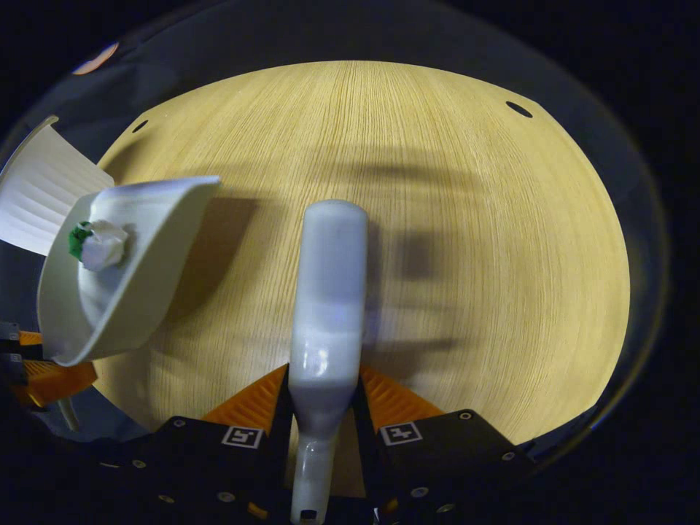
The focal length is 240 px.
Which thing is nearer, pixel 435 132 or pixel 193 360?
pixel 193 360

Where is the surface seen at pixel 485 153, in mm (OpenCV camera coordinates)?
(150, -130, 192)

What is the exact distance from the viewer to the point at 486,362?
0.446 feet

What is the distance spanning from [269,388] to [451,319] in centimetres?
12.5

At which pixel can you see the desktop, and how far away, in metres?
(465, 255), 0.160 metres

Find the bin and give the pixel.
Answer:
(39, 197)

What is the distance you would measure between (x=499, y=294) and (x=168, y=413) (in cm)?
31.0

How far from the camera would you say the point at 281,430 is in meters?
0.071

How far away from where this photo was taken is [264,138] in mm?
203

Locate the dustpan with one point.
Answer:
(137,270)

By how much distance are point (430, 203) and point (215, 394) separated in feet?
0.796

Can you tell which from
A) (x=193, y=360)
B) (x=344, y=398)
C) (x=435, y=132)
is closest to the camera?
(x=344, y=398)

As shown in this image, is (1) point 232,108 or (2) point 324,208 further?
(1) point 232,108

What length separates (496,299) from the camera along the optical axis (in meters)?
0.149

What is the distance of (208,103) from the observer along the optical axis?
9.85 inches

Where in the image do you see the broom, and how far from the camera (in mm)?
(328,292), 108 mm

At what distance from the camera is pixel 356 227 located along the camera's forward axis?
0.117 metres

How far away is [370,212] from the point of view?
6.79 inches

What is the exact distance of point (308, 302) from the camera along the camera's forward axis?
0.352 feet

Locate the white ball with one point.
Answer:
(104, 246)

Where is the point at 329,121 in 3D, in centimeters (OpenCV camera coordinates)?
(-1.4, -17.2, 20.8)

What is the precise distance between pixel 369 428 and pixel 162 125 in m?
0.528
